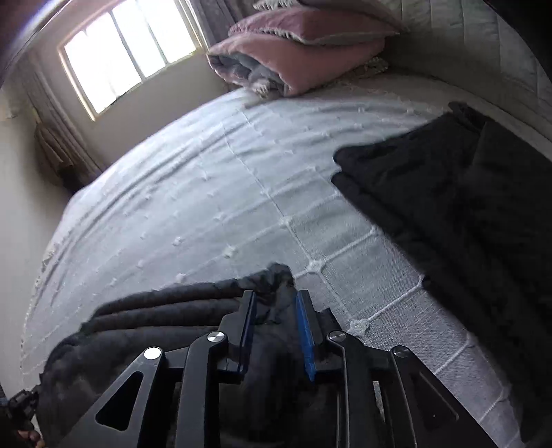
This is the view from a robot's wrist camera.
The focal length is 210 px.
> From where this photo was taken, how far away is the folded black garment at <459, 206>? Round it.
12 centimetres
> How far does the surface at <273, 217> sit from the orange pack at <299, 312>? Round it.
The camera can't see the orange pack from here.
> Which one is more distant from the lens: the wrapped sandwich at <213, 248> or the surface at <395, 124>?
I can't see the wrapped sandwich here.
> Depth difference? the surface at <417, 155> vs. the surface at <379, 332>. Round it.
4 centimetres
